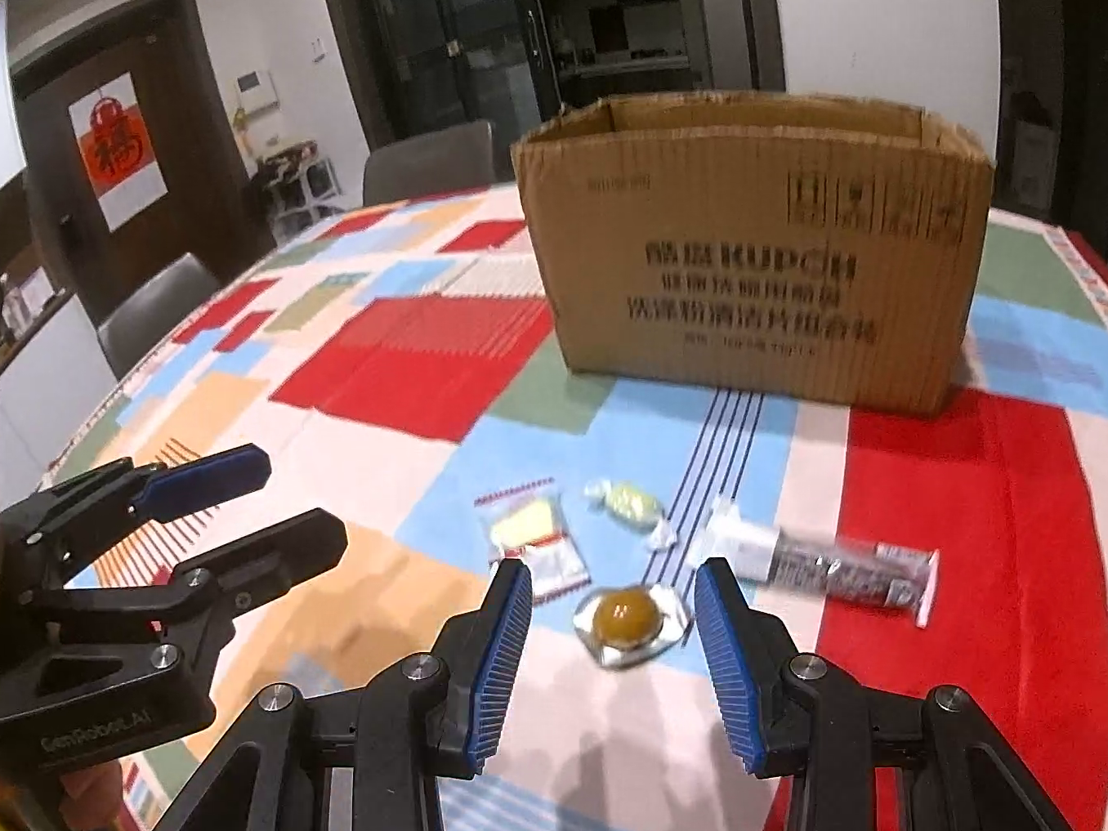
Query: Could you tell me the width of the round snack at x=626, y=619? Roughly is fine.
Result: Close to 3 centimetres.
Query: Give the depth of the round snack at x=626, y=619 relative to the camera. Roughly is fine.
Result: Looks like 19 centimetres.
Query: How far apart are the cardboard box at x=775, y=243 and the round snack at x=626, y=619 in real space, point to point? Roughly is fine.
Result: It comes to 18 centimetres.
